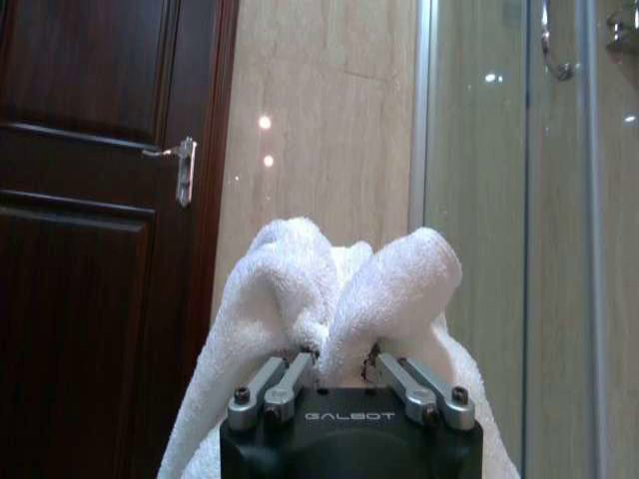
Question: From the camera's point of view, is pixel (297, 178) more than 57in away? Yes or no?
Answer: no

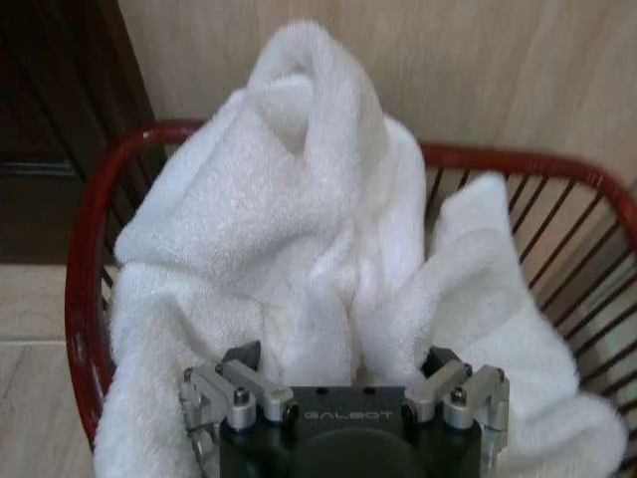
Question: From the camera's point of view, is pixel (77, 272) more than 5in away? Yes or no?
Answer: yes

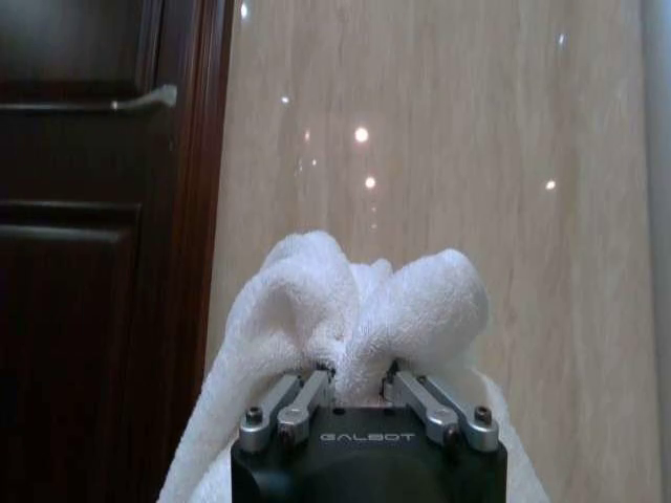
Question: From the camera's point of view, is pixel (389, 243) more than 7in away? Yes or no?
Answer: yes

